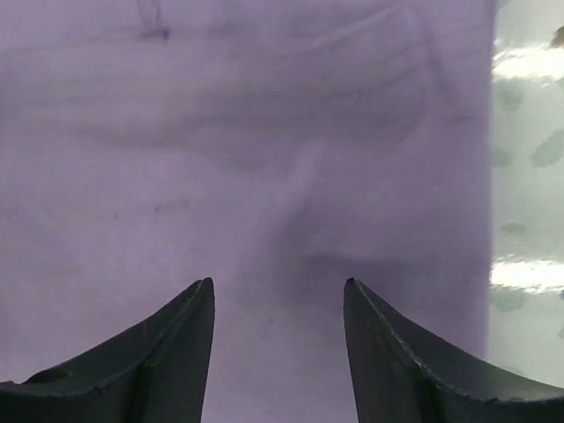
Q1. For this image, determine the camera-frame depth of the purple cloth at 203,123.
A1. 19.2 cm or so.

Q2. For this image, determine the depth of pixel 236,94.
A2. 18.7 cm or so.

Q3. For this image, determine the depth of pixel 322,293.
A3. 19.8 cm or so.

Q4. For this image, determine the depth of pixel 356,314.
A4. 12.6 cm or so.

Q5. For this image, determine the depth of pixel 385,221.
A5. 18.3 cm or so.

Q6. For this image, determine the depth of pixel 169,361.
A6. 9.1 cm or so.

